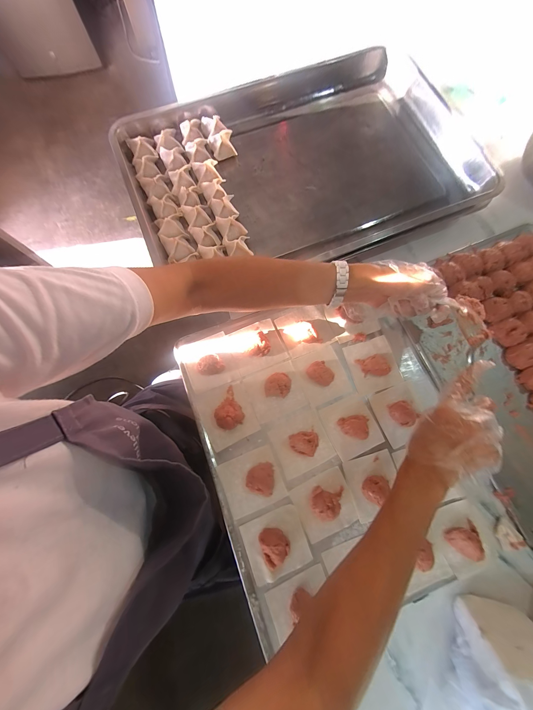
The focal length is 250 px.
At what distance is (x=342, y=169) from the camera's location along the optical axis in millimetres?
461

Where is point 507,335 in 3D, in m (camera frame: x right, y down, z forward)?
(0.396, -0.032, 0.402)

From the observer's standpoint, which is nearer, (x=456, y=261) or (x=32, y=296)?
(x=32, y=296)

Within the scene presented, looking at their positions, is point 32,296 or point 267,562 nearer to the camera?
point 32,296

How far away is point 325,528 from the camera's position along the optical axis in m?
0.35

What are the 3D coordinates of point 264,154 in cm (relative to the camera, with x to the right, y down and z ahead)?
(-0.3, -38.4, 47.0)

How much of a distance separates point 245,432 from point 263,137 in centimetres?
55.6

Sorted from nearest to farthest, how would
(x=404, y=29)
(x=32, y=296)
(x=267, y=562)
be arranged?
(x=32, y=296)
(x=267, y=562)
(x=404, y=29)

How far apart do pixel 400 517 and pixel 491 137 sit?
788mm

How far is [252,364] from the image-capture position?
1.316ft

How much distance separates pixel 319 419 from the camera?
382 mm

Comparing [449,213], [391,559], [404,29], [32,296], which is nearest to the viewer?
[32,296]

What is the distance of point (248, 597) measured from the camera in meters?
0.32

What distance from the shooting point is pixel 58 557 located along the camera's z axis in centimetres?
16.8

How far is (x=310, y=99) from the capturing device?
499 millimetres

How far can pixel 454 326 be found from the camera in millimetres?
419

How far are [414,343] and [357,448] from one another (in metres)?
0.20

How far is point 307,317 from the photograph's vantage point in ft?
1.38

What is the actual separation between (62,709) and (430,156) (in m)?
0.79

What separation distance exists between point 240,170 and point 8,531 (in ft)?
1.89

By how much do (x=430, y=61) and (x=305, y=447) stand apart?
1.32 meters

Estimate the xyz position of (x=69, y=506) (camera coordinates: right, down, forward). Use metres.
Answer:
(-0.150, 0.116, 0.187)

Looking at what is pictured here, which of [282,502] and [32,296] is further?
[282,502]
